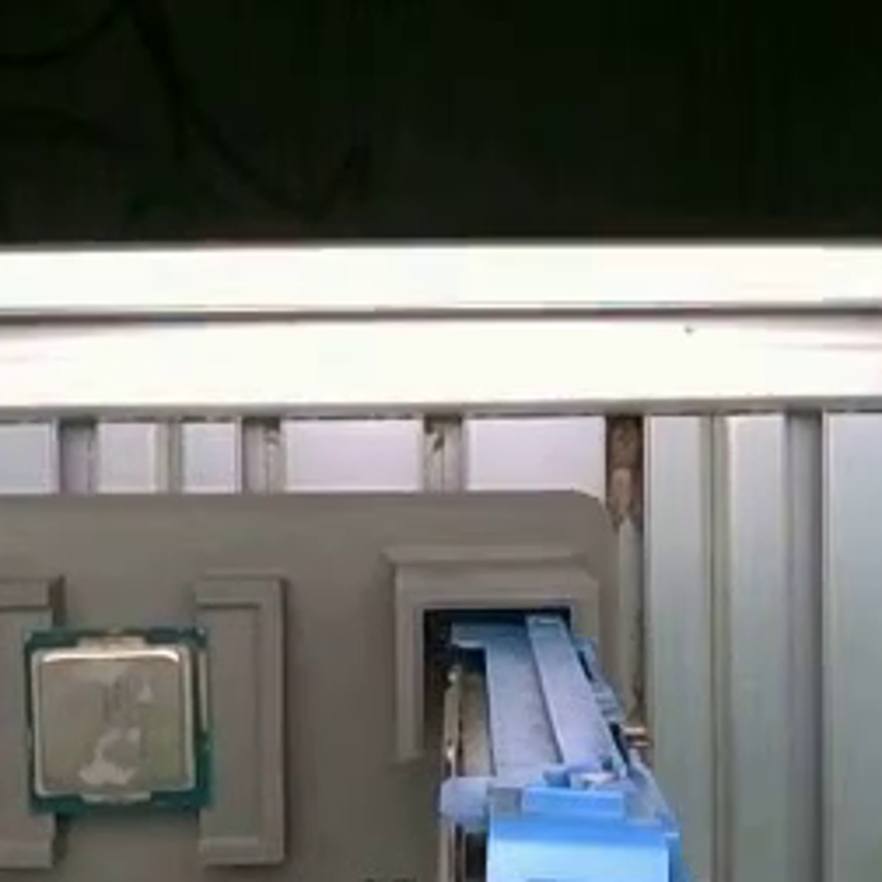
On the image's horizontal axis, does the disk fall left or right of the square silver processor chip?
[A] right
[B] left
A
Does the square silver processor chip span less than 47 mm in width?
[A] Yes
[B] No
A
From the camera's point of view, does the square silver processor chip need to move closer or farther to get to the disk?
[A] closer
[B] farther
A
